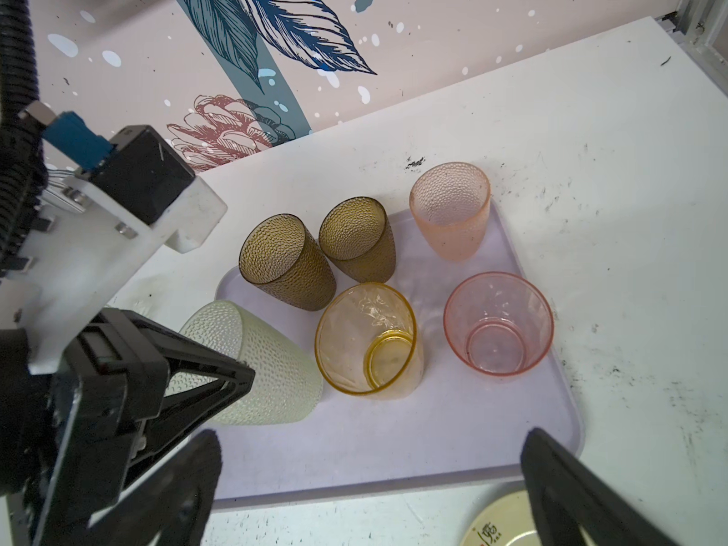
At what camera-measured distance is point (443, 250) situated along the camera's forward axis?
309mm

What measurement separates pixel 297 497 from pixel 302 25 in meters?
0.550

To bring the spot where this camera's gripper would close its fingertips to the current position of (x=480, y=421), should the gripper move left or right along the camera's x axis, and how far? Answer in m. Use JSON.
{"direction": "right", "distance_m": 0.099}

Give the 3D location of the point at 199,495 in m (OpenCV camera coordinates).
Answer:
(-0.044, 0.056, 0.085)

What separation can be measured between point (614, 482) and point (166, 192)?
1.073 feet

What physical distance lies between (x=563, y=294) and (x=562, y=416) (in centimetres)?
10.2

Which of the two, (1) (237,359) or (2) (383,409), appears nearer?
(1) (237,359)

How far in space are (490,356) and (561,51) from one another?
16.80 inches

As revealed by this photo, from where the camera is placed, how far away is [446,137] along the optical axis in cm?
42.9

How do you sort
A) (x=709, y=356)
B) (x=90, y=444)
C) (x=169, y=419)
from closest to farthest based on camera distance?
(x=90, y=444) → (x=169, y=419) → (x=709, y=356)

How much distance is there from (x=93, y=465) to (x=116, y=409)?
1.7 centimetres

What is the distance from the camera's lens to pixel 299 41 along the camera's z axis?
0.456 meters

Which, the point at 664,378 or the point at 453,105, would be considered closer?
the point at 664,378

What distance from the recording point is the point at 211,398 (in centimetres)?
18.5

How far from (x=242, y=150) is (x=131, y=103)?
0.185 metres

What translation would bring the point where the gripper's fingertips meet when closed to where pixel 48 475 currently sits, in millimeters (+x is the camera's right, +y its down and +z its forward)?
(-108, 15, 13)

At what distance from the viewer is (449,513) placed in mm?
244

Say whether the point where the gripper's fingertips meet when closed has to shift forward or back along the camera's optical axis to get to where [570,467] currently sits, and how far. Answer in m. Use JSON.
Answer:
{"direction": "back", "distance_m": 0.020}

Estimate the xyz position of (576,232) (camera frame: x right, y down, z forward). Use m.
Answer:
(0.216, -0.039, 0.304)

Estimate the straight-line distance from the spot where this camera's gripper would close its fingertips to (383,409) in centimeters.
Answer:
21.4

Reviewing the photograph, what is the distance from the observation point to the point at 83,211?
0.122m

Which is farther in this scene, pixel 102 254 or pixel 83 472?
pixel 102 254

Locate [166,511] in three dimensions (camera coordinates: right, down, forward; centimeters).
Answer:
(-4.5, 5.1, 7.2)

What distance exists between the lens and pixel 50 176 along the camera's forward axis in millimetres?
118

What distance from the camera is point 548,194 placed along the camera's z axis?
1.095 ft

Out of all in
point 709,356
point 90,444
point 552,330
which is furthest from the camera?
point 709,356

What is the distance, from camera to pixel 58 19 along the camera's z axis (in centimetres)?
44.3
